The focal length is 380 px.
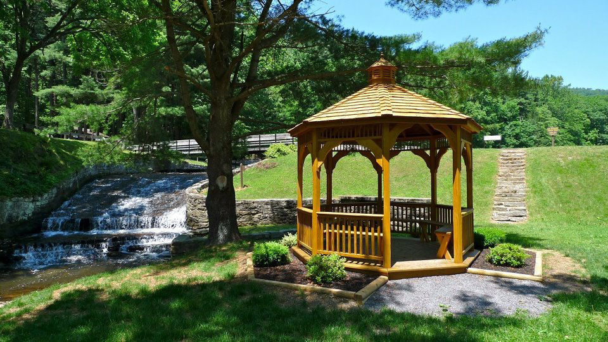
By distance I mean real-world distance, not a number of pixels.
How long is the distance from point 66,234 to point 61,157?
621 centimetres

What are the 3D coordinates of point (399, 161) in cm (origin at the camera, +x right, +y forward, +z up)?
(539, 2169, 54)

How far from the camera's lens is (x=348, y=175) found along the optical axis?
803 inches

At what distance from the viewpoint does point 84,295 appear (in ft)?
21.6

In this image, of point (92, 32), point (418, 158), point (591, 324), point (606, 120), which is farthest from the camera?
point (606, 120)

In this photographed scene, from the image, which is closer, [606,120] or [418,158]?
[418,158]

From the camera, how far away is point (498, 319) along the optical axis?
15.9 feet

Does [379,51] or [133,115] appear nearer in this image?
[379,51]

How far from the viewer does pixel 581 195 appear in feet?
51.6

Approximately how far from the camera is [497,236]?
9023 millimetres

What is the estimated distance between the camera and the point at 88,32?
16.9 metres

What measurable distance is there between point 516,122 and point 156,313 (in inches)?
2163

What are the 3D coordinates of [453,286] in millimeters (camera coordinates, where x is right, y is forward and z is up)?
(2498, 6426, -1931)

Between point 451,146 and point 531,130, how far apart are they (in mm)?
51672

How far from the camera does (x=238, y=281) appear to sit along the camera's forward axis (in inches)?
267

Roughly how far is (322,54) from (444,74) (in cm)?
330

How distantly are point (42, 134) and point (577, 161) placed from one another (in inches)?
942

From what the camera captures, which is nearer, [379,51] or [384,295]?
[384,295]

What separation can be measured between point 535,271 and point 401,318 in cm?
352

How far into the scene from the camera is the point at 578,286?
6.25 m

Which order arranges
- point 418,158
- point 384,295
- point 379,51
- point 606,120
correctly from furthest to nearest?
point 606,120
point 418,158
point 379,51
point 384,295

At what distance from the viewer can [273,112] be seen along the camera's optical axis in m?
37.2

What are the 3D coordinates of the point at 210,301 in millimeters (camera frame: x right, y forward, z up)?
(-1390, 5707, -1941)
